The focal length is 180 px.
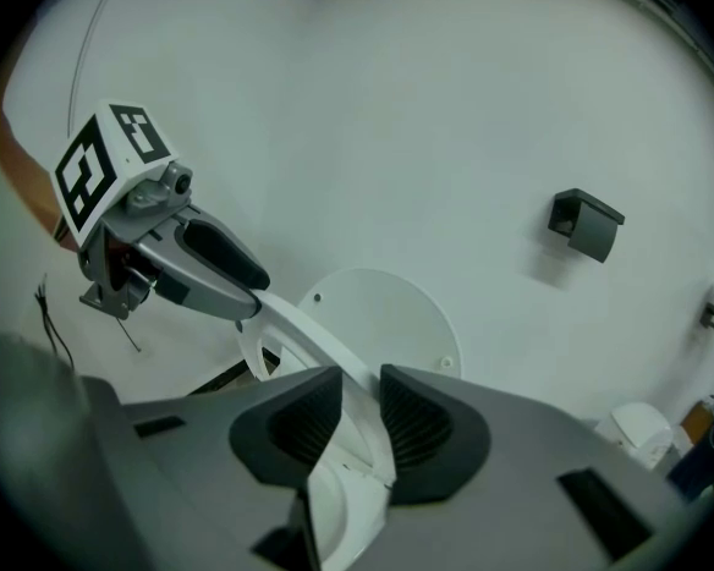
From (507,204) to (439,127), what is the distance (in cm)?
28.3

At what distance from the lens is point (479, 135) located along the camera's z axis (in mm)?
347

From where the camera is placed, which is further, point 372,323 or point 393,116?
point 393,116

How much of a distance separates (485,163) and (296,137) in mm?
664

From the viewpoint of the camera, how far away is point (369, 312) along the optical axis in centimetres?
31.1

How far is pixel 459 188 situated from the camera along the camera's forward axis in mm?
421

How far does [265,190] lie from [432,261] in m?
0.745

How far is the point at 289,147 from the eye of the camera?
0.597m

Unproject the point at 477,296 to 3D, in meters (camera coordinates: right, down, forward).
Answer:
(0.350, 0.035, 0.481)

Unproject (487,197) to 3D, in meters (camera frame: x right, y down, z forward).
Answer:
(0.345, -0.229, 0.396)

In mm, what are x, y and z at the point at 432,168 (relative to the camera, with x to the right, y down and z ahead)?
(209, -324, 433)

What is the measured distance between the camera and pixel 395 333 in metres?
0.291

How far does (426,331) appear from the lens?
26.2 cm

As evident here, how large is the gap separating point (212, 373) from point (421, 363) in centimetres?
102.2

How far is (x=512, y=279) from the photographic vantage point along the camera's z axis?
0.423m

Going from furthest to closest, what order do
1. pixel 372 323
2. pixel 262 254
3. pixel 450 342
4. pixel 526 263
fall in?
pixel 262 254 > pixel 526 263 > pixel 372 323 > pixel 450 342

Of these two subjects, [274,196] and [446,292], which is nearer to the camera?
[446,292]

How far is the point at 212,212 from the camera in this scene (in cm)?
53.9

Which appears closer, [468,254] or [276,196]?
[468,254]

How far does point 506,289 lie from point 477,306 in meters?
0.098

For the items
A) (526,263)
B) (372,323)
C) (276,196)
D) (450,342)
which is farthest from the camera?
(276,196)

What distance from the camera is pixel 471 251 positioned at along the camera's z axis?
1.494ft

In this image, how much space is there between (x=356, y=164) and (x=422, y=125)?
0.763 feet
